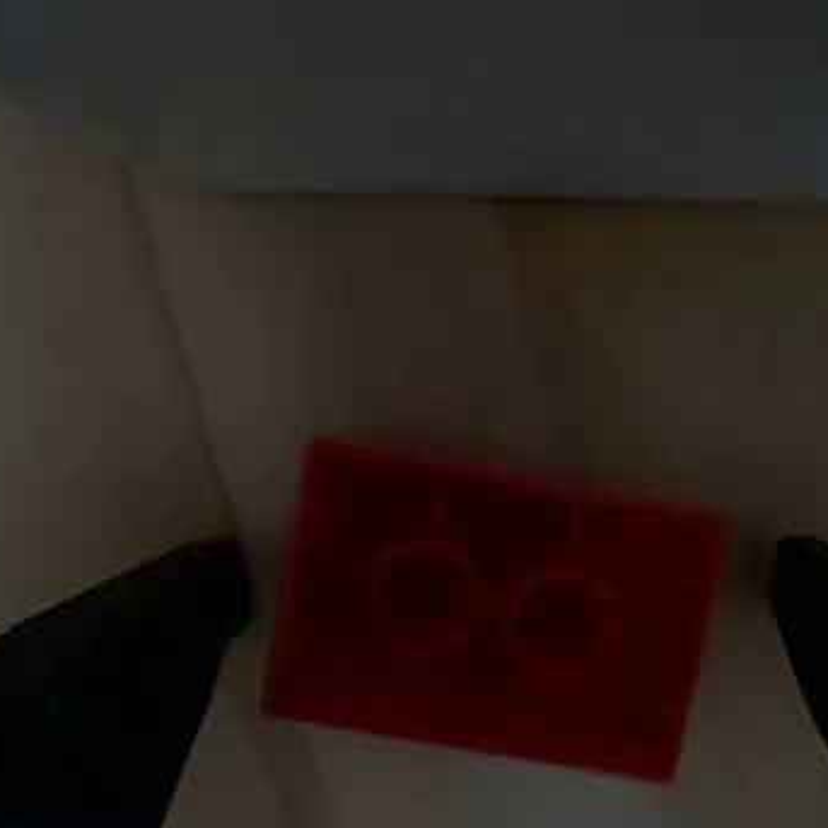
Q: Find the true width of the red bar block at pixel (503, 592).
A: About 3.3 cm
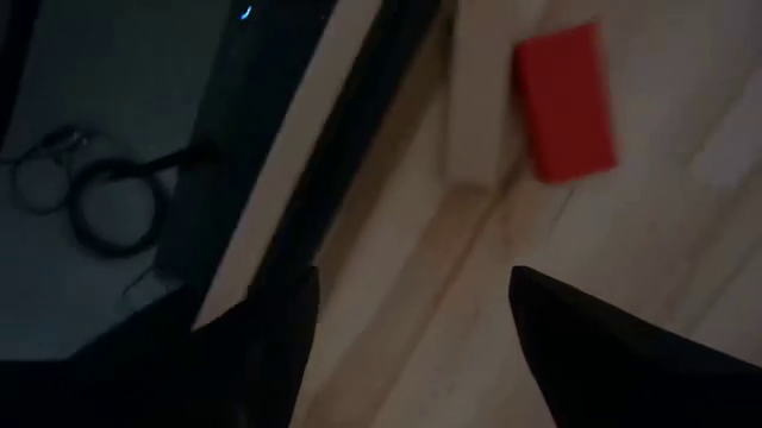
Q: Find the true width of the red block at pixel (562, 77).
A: About 3.1 cm
